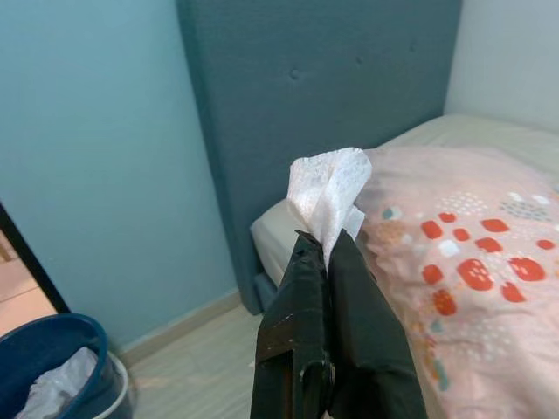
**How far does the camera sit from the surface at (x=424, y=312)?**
I'd say 46.5 cm.

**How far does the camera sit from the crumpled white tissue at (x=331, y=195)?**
I'd say 9.7 cm.

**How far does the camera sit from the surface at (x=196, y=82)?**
I'd say 72.5 cm.

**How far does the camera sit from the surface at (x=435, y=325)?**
I'd say 44.5 cm.

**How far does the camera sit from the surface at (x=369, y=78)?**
I'd say 94.2 cm.

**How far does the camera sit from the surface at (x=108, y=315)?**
I'd say 91.2 cm.

